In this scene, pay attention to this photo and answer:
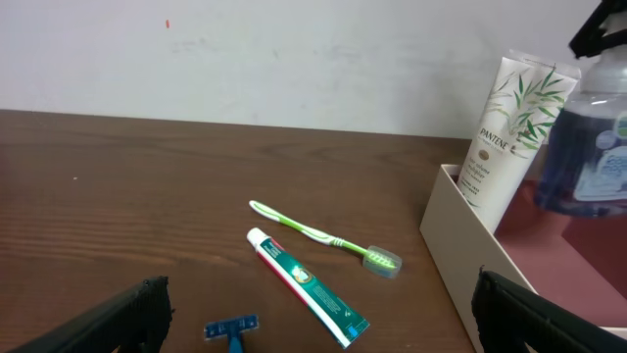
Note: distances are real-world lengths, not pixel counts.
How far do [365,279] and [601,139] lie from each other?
0.766 feet

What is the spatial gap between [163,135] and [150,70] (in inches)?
4.61

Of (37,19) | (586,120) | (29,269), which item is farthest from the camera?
(37,19)

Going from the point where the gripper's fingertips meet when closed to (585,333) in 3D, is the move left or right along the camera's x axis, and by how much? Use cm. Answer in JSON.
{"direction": "right", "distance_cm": 5.0}

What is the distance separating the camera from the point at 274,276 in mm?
310

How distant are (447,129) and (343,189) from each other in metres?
0.311

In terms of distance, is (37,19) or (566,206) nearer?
(566,206)

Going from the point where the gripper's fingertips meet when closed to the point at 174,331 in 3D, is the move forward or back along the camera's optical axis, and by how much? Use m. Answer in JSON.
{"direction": "forward", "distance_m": 0.158}

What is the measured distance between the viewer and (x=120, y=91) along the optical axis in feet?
1.847

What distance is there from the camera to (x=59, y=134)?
510mm

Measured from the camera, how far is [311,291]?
0.284m

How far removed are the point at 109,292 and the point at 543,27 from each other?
71.8cm

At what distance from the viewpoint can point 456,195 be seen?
0.302m

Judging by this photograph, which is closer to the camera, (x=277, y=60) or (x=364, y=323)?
(x=364, y=323)

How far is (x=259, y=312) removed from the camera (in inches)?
10.83

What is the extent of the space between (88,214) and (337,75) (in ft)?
1.392

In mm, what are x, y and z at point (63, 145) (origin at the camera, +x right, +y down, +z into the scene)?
(-385, -48, 481)

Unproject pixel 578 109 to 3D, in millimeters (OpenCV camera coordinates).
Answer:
(217, -56, 259)

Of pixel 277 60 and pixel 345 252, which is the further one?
pixel 277 60

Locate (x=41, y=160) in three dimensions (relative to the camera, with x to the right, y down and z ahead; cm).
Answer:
(-38.4, -2.3, 44.3)

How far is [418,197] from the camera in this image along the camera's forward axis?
44.9cm

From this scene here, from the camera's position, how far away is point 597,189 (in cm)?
27.9

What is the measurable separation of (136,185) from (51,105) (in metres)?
0.323

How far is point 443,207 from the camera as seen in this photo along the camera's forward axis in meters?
0.328

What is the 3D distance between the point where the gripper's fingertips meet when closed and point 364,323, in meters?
0.203

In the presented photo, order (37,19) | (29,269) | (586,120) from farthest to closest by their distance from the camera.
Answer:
(37,19)
(29,269)
(586,120)

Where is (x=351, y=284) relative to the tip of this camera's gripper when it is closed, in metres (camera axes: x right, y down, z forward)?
(0.036, 0.071, 0.214)
